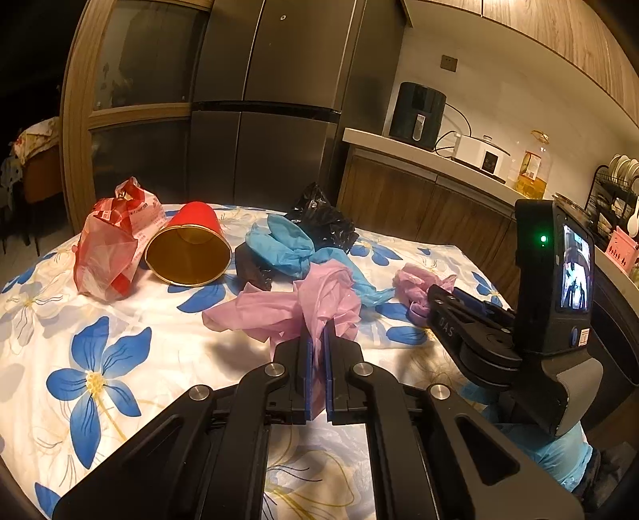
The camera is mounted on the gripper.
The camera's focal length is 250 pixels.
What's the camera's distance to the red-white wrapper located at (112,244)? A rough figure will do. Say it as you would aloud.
Six inches
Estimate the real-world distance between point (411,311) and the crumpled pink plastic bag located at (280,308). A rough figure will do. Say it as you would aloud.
Six inches
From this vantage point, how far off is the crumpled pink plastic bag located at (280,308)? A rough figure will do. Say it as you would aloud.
Five inches
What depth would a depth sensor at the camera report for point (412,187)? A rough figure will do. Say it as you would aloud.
Twenty-nine inches
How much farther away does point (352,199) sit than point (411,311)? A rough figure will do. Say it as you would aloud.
Twenty-five inches
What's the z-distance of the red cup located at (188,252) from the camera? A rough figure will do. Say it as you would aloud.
Nine inches
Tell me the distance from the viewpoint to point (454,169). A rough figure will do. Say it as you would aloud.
Twenty-five inches
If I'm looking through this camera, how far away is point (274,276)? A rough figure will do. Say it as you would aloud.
Ten inches
